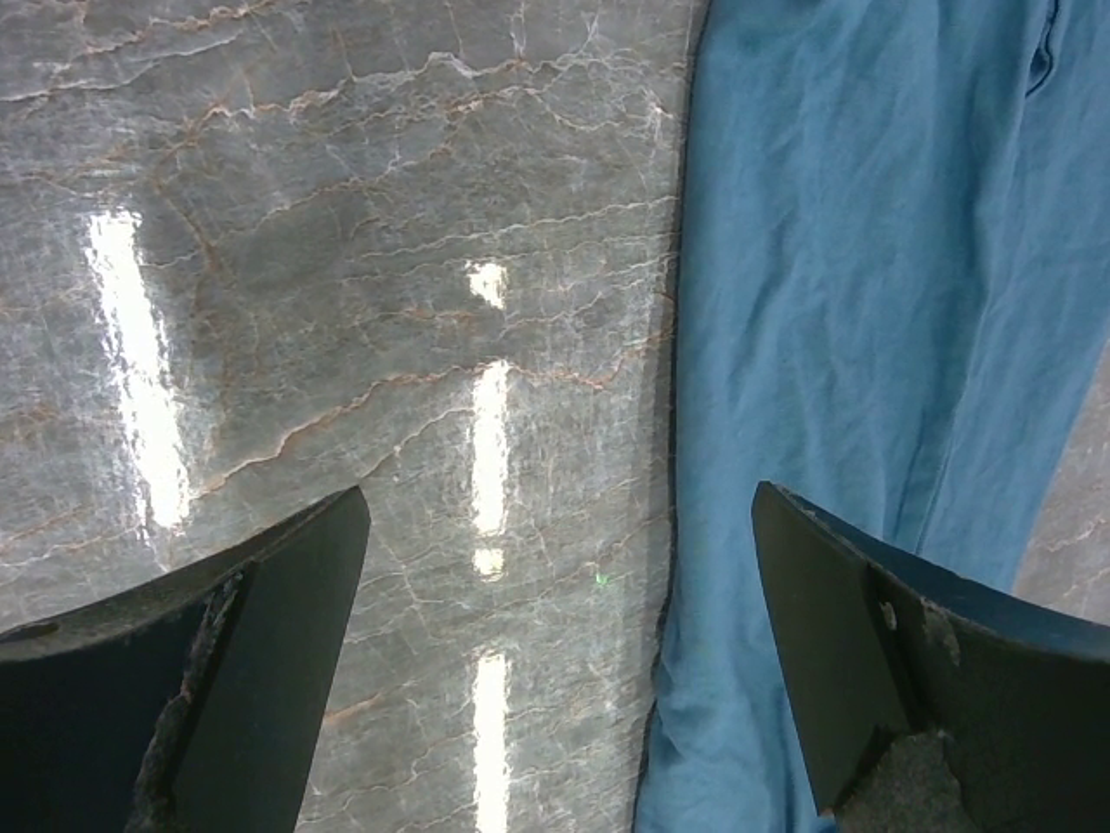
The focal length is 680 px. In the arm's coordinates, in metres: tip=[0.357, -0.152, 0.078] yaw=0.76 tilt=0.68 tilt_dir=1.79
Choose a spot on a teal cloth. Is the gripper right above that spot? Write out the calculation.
Teal cloth: at (895, 276)
Where the gripper would land: (475, 418)
Offset right in the picture ≈ 0.160 m
Offset up in the picture ≈ 0.037 m
Picture right, in the arm's axes = (cos(yaw), sin(yaw)) = (cos(0.76), sin(0.76)) = (0.725, 0.689)
Picture up, in the arm's axes = (-sin(yaw), cos(yaw)) = (-0.689, 0.725)
Move = offset right × picture right + offset up × picture up = 0.160 × (0.725, 0.689) + 0.037 × (-0.689, 0.725) = (0.091, 0.137) m
New position = tip + move = (0.357, -0.152) + (0.091, 0.137) = (0.448, -0.015) m
Distance to move = √(0.091² + 0.137²) = 0.164 m
Lined up (within 0.02 m)? 0.164 ≥ 0.02, so no
